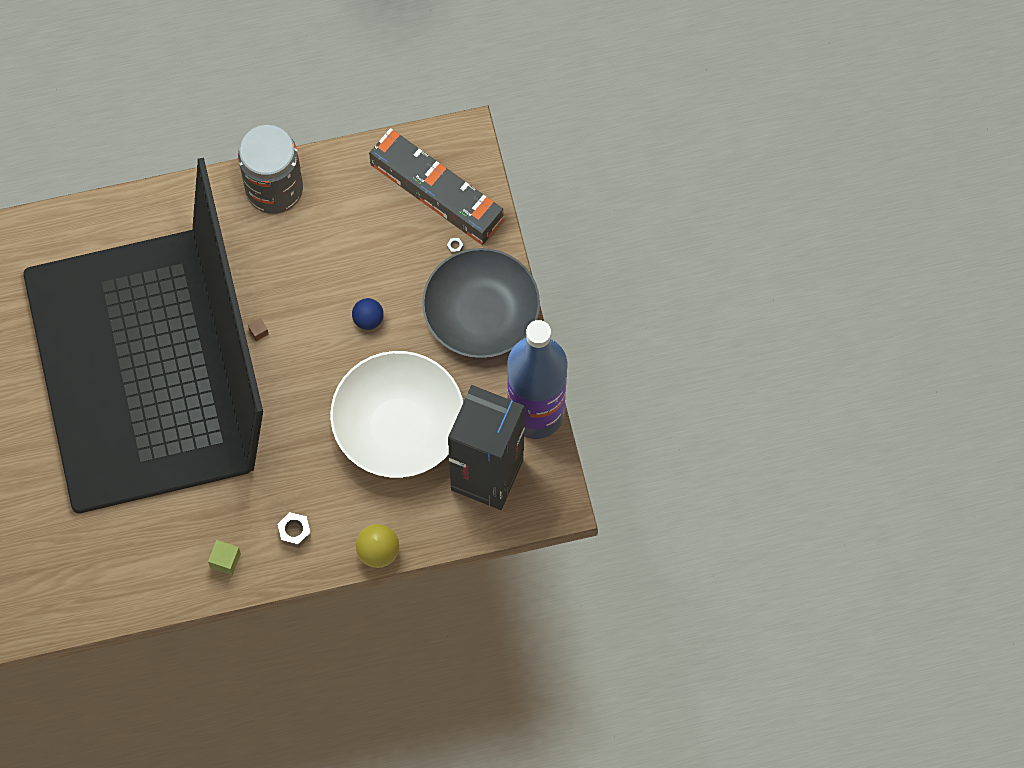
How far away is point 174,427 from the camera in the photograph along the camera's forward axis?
3589 millimetres

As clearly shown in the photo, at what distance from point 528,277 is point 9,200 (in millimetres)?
1172

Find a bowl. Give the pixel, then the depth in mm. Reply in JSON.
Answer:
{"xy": [395, 413], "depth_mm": 3605}

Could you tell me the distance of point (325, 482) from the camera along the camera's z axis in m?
3.576

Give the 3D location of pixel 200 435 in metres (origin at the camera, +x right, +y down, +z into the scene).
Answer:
(-0.412, 0.068, 3.585)

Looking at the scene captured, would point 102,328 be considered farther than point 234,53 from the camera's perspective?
No

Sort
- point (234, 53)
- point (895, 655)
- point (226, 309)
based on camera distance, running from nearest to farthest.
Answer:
point (226, 309) → point (895, 655) → point (234, 53)

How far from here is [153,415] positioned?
359.3 centimetres

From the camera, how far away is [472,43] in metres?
4.538

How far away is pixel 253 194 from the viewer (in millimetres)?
3656

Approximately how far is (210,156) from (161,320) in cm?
87.7

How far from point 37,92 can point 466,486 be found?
1367 mm

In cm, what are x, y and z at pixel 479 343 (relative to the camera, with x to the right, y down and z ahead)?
(-4.4, -5.4, 363.5)

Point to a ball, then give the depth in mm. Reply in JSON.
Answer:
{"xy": [367, 314], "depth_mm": 3612}

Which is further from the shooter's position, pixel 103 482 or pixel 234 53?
pixel 234 53

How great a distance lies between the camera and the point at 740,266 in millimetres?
4404

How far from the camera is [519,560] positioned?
4236mm

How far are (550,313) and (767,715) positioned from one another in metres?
0.737

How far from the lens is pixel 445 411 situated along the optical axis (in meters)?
3.591
